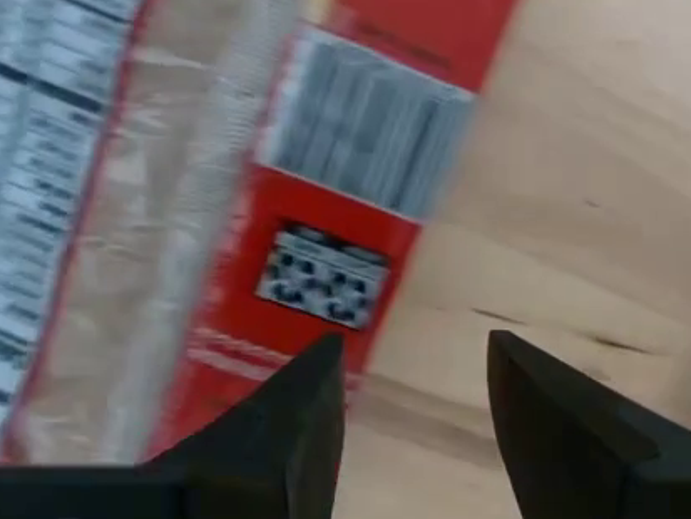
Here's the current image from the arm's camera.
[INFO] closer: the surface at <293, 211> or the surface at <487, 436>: surface at <293, 211>
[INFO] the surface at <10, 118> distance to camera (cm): 11
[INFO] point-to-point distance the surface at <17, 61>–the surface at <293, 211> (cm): 6
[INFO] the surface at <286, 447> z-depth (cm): 6
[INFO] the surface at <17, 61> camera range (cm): 11
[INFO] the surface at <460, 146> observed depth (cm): 12
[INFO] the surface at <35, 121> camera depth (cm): 11
